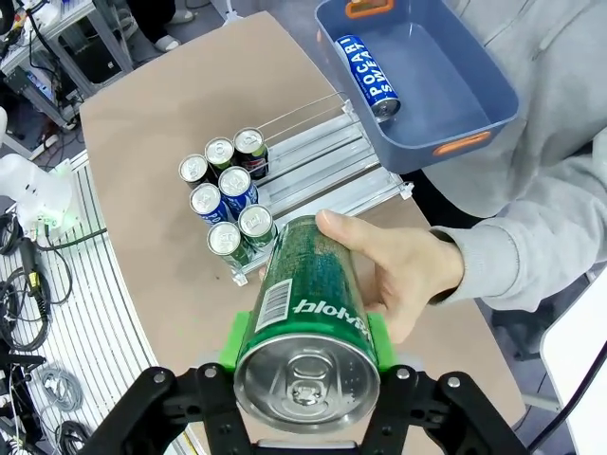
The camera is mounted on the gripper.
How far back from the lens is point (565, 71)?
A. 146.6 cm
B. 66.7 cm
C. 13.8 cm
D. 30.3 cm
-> D.
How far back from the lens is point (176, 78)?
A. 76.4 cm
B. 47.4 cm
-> A.
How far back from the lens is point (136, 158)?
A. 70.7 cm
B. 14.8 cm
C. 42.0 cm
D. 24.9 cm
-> A.
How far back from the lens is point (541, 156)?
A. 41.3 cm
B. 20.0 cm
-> A.
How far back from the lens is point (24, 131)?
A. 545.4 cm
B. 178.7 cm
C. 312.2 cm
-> B.
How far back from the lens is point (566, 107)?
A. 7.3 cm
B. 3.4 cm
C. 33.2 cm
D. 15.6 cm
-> C.
